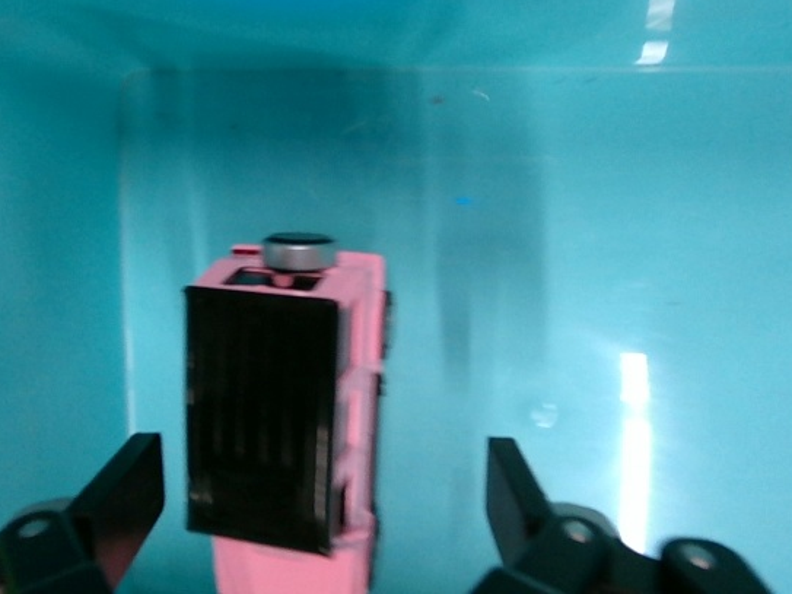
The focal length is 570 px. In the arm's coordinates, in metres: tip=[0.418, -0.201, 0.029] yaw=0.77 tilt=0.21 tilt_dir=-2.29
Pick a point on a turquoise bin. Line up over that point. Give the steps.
Turquoise bin: pixel (553, 101)
Going straight down, the gripper lands at: (329, 451)
Gap right in the picture ≈ 0.064 m
Gap up in the picture ≈ 0.102 m
Picture right, in the arm's axes = (cos(yaw), sin(yaw)) = (cos(0.77), sin(0.77)) = (0.718, 0.696)
Picture up, in the arm's axes = (-sin(yaw), cos(yaw)) = (-0.696, 0.718)
Move = gap right * picture right + gap up * picture up = 0.064 * (0.718, 0.696) + 0.102 * (-0.696, 0.718) = (-0.025, 0.118) m
Target = tip + move = (0.418, -0.201) + (-0.025, 0.118) = (0.393, -0.083) m
Distance to move = sqrt((-0.025)^2 + 0.118^2) = 0.121 m
Already lined up (within 0.02 m)? 0.121 >= 0.02, so no
